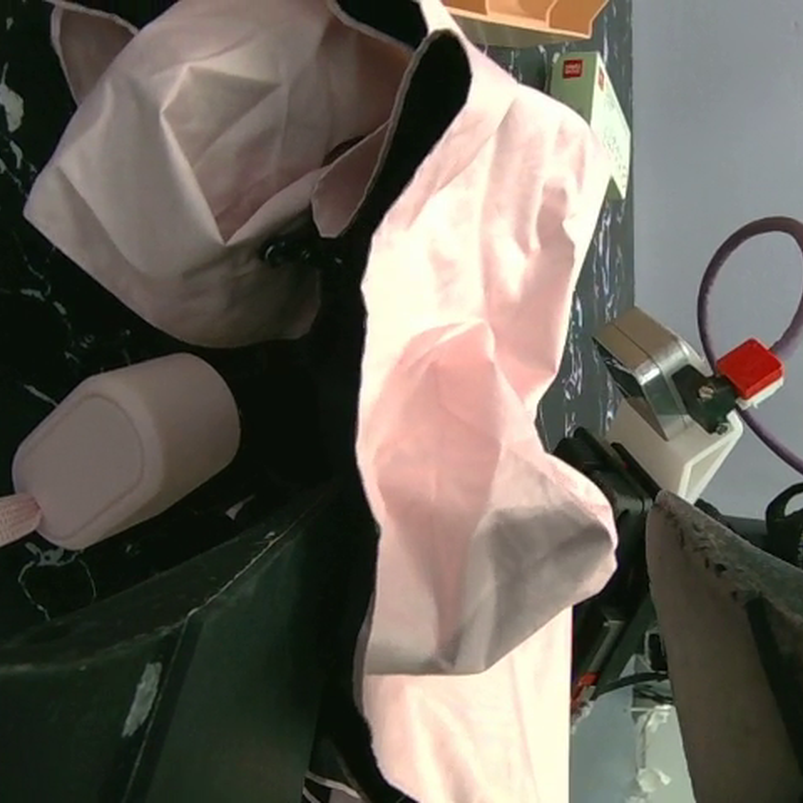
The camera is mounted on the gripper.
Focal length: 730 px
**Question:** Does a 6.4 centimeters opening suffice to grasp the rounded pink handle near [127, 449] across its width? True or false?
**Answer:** True.

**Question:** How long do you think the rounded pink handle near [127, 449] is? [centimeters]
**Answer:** Around 5.2 centimeters.

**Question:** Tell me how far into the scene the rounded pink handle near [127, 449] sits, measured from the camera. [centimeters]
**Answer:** Around 14.0 centimeters.

